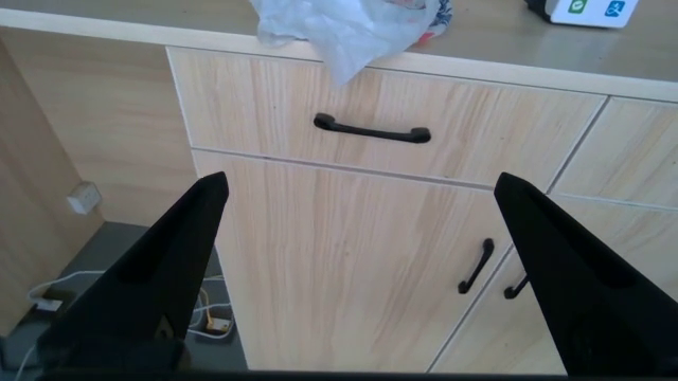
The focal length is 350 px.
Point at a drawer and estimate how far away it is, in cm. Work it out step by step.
Location: (504, 127)
Opposite edges: (180, 97), (573, 144)
Span in the image = sqrt((573 - 180)**2 + (144 - 97)**2) = 396 px
Physical span ~ 43.1 cm
Distance from the camera = focal length * physical span / span in the image = 350 * 43.1 / 396 = 38.1 cm
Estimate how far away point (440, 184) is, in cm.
42.9
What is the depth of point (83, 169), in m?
1.141
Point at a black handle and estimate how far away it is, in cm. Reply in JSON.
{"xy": [417, 135], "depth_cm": 37.2}
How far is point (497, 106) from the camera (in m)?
0.353
